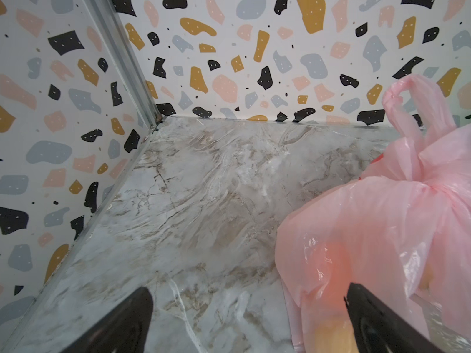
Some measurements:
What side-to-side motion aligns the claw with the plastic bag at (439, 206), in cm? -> right 12.0
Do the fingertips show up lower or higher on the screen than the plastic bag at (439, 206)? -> lower
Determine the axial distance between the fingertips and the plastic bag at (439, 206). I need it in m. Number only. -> 0.044
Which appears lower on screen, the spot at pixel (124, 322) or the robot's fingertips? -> the spot at pixel (124, 322)
